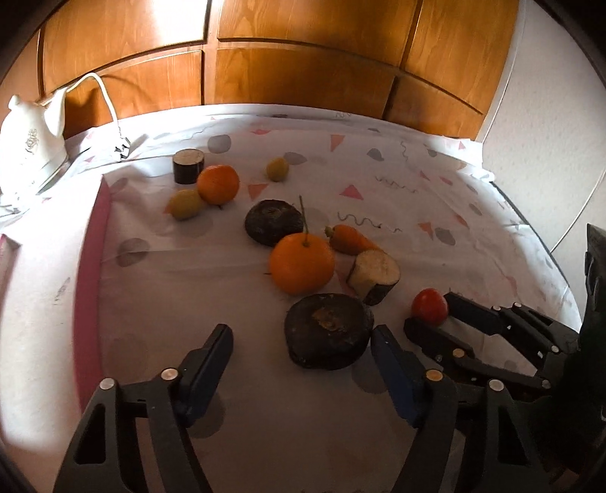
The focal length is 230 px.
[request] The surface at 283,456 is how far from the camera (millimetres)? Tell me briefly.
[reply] Along the camera's viewing axis, the surface at 283,456 is 87 millimetres out.
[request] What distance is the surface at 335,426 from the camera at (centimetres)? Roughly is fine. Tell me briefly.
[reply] The surface at 335,426 is at a depth of 10 centimetres.
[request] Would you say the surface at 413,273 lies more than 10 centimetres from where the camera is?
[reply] yes
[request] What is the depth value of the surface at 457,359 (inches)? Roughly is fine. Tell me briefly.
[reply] The estimated depth of the surface at 457,359 from the camera is 4 inches.
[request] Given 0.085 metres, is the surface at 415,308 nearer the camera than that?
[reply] no
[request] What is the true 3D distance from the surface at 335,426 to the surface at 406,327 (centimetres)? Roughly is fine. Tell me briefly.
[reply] Measured point to point, the surface at 335,426 and the surface at 406,327 are 8 centimetres apart.
